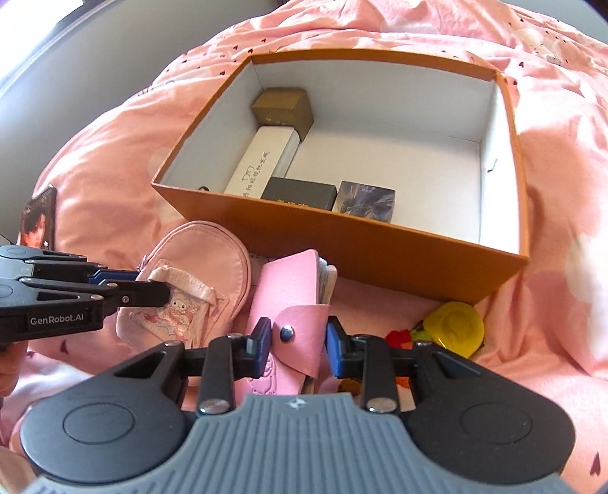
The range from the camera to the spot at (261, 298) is 0.164 m.
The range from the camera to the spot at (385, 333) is 0.235 m.
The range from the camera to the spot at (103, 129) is 0.292 m.
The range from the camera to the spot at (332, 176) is 0.325 m.
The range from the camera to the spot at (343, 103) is 0.328 m.
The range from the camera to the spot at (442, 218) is 0.272 m.
